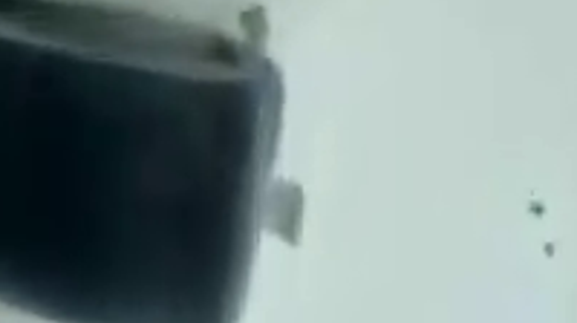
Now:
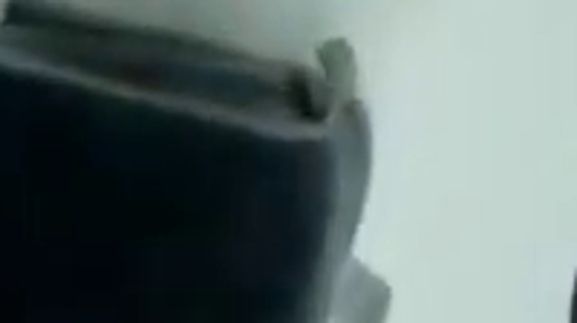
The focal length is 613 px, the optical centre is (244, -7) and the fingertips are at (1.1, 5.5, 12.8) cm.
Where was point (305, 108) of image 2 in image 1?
[230, 59]
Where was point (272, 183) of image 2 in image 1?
[208, 117]
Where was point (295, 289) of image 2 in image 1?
[230, 203]
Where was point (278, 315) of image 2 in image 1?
[216, 225]
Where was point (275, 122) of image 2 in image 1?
[208, 70]
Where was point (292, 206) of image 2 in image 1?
[224, 135]
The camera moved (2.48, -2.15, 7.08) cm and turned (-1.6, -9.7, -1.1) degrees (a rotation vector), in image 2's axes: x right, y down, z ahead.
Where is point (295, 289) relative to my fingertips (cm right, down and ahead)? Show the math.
Match in image 1: (230, 203)
Lens distortion: too large to triangulate
Depth by eye ≈ 20.0 cm
Right of the camera ≈ 1.8 cm
Down from the camera ≈ 10.6 cm
From the fingertips = (right, down, depth) - fingertips = (1.8, 10.6, 20.0) - (1.1, 5.5, 12.8) = (0.7, 5.1, 7.2) cm
Between the fingers? no
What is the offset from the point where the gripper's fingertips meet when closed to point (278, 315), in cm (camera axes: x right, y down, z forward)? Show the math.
Match in image 1: (216, 225)
Lens distortion: too large to triangulate
Depth by eye ≈ 19.8 cm
Right of the camera ≈ 1.2 cm
Down from the camera ≈ 11.6 cm
From the fingertips = (right, down, depth) - fingertips = (1.2, 11.6, 19.8) - (1.1, 5.5, 12.8) = (0.1, 6.1, 7.0) cm
Between the fingers? no
